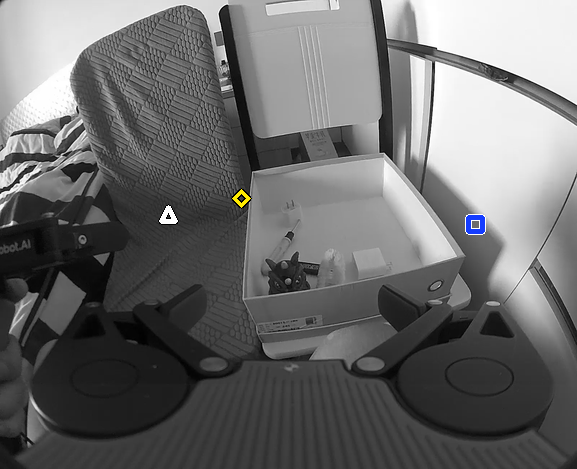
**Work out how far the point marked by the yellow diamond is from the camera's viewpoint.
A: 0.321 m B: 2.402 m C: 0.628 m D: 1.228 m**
C: 0.628 m

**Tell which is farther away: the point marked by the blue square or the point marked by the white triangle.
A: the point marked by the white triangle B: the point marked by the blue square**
A: the point marked by the white triangle

